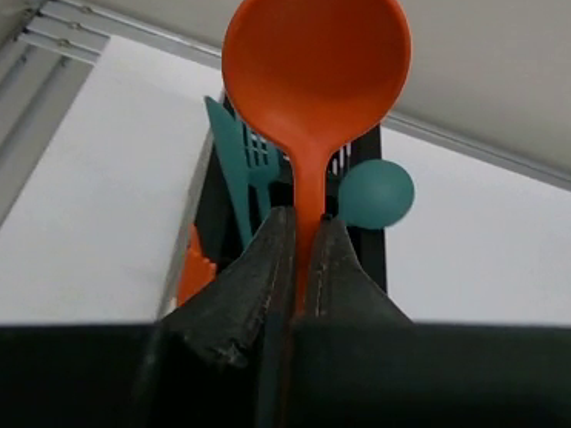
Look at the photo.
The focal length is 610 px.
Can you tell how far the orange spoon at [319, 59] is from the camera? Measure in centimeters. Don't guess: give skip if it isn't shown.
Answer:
From where the picture was taken, the orange spoon at [319, 59] is about 13.4 cm away.
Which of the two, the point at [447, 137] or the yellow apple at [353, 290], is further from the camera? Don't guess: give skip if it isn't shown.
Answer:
skip
